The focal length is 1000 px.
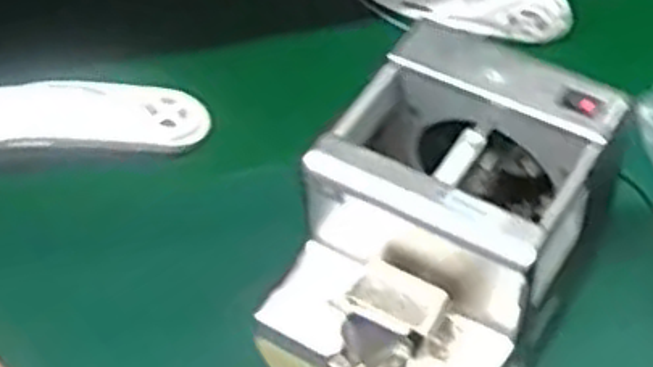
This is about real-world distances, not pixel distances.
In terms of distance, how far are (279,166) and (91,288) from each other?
14.4cm

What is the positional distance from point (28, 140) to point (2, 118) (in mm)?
24

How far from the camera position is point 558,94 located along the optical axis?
19.91 inches

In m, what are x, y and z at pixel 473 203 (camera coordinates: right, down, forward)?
(0.069, 0.010, 0.471)

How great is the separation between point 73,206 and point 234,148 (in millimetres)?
115

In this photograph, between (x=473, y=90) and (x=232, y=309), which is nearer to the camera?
(x=473, y=90)

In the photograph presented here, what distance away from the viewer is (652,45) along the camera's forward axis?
2.369 ft

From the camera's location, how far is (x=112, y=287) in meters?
0.640

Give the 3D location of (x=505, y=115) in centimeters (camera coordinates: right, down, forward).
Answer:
(9.3, -3.6, 51.6)

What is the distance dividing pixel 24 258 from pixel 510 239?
0.350 meters

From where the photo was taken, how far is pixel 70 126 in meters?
0.687

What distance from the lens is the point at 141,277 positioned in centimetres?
64.0

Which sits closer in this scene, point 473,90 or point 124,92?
point 473,90

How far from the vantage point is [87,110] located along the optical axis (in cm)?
69.2

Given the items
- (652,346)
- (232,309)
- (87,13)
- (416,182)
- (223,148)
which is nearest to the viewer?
(416,182)

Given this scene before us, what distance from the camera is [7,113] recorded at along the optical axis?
687 millimetres

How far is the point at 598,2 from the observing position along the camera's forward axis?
0.762 m

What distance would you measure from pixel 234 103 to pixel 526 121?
287 millimetres

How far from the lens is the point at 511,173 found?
555 millimetres

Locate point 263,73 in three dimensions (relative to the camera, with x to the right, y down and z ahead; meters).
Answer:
(-0.047, -0.082, 0.747)

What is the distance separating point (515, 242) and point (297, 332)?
4.95 inches

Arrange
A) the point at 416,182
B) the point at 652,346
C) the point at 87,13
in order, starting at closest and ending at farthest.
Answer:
the point at 416,182
the point at 652,346
the point at 87,13
